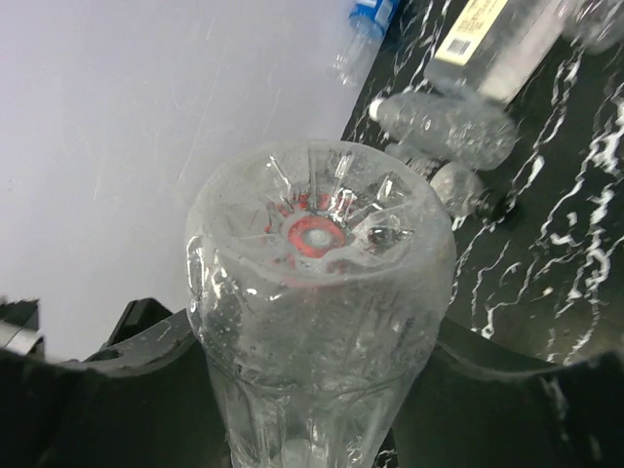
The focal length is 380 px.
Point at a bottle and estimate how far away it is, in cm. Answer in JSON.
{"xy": [471, 134], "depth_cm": 37.4}
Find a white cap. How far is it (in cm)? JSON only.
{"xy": [373, 107], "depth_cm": 52.9}
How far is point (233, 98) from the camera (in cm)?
59.2
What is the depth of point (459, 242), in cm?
41.9
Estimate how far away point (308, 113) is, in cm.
66.1
